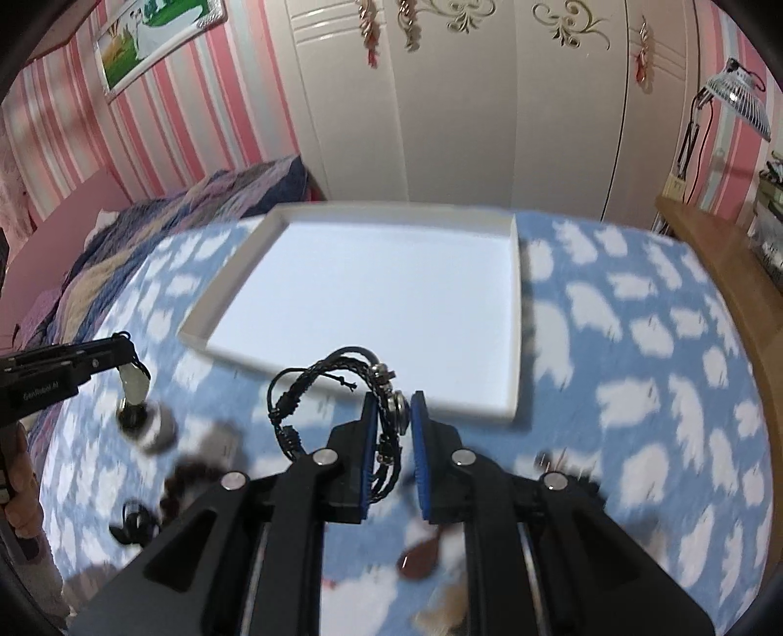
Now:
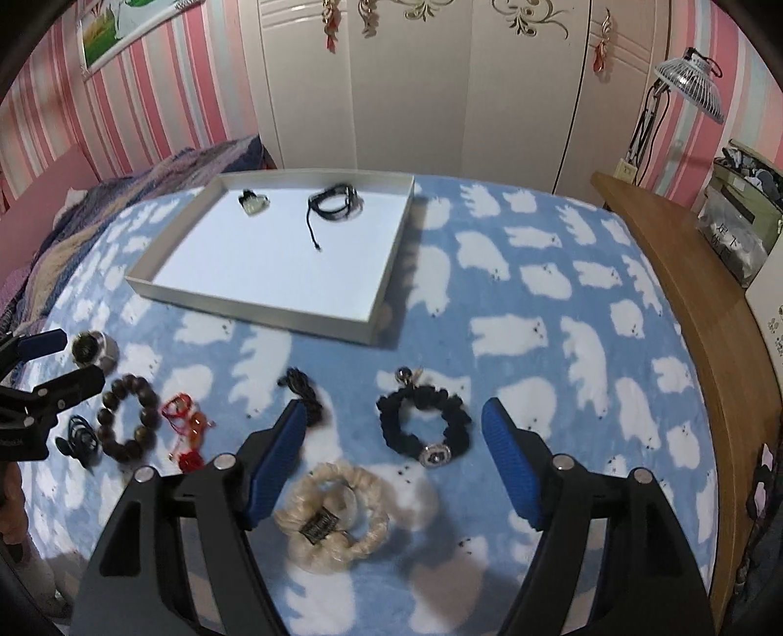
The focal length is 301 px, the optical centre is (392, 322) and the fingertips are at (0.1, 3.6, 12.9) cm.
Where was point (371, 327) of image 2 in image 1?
[513, 415]
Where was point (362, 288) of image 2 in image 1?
[487, 360]
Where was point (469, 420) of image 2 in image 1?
[604, 501]
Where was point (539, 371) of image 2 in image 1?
[655, 436]
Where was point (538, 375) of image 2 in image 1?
[654, 441]
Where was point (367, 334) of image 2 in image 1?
[504, 420]
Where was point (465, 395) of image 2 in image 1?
[598, 472]
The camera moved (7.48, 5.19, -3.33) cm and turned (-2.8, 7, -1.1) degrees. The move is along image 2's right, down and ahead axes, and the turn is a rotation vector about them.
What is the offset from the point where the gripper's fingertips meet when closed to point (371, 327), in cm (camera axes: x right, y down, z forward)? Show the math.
In image 1: (513, 415)
Lens distortion: too large to triangulate
Depth by eye: about 23.6 cm
Right of the camera = (x - centre x) * depth / focal length = (371 - 392) * 23.6 / 301 = -1.6 cm
Down from the camera = (y - centre y) * depth / focal length = (327 - 322) * 23.6 / 301 = 0.4 cm
From the fingertips = (right, down, depth) - fingertips = (-1.6, 0.4, 23.6) - (0.1, 3.6, 12.9) = (-1.7, -3.2, 10.7) cm
Between the fingers? no
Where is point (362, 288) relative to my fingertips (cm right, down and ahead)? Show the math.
In image 1: (487, 360)
Lens distortion: small
Without the rotation = (487, 360) rotated by (2.8, -7, 1.1) degrees = (447, 346)
Disparity in x = 447 - 362 = 85 px
Pixels from centre = 447 - 392 = 55 px
Depth = (focal length * move right - pixels from centre * move ahead) / disparity = (301 * 7.48 - 55 * (-3.33)) / 85 = (2251.48 - (-183.15)) / 85 = 2434.63 / 85 = 28.6 cm
Right of the camera = (x - centre x) * depth / focal length = (362 - 392) * 28.6 / 301 = -2.9 cm
Down from the camera = (y - centre y) * depth / focal length = (288 - 322) * 28.6 / 301 = -3.2 cm
From the fingertips = (right, down, depth) - fingertips = (-2.9, -3.2, 28.6) - (0.1, 3.6, 12.9) = (-3.0, -6.8, 15.7) cm
Between the fingers? no
